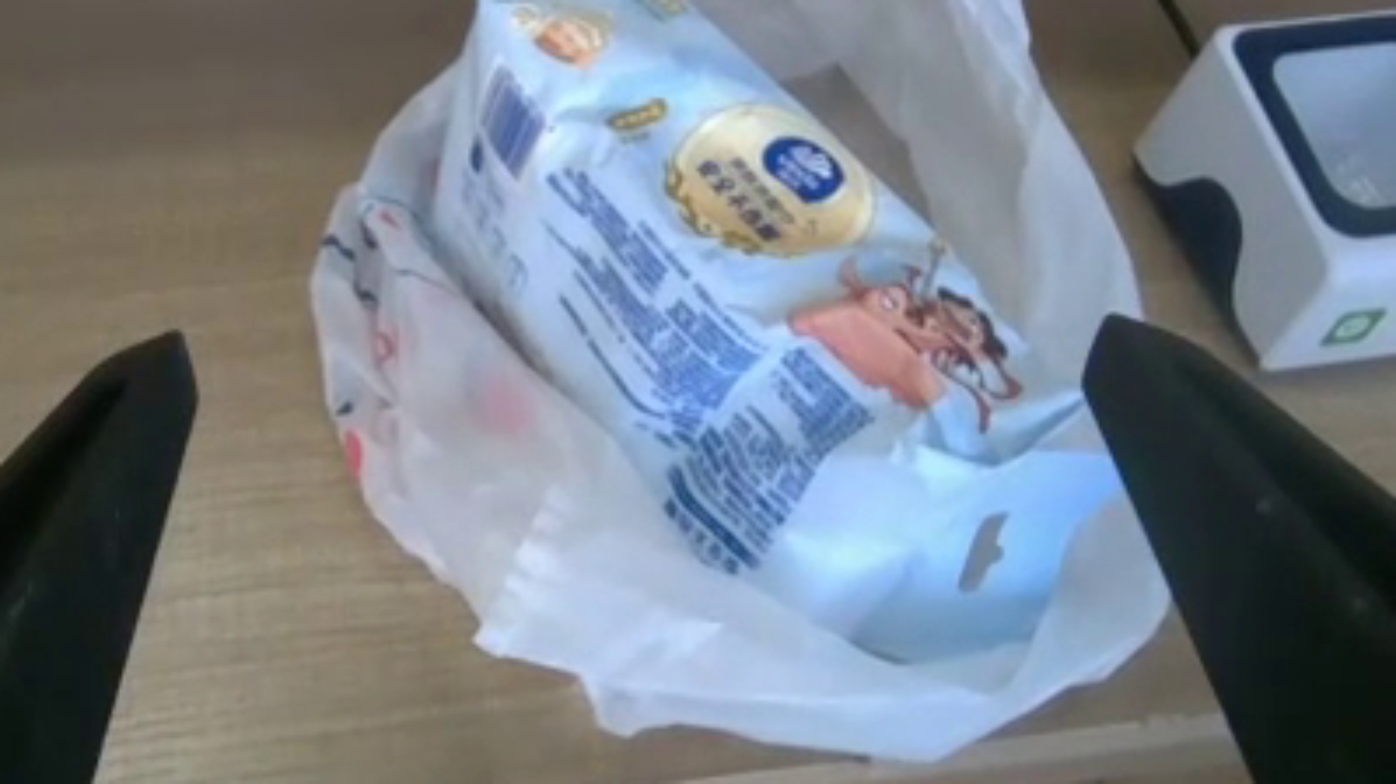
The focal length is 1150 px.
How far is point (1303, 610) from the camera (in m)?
0.086
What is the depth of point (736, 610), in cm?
26.9
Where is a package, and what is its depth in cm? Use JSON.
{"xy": [718, 432], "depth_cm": 29.1}
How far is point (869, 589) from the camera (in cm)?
28.5
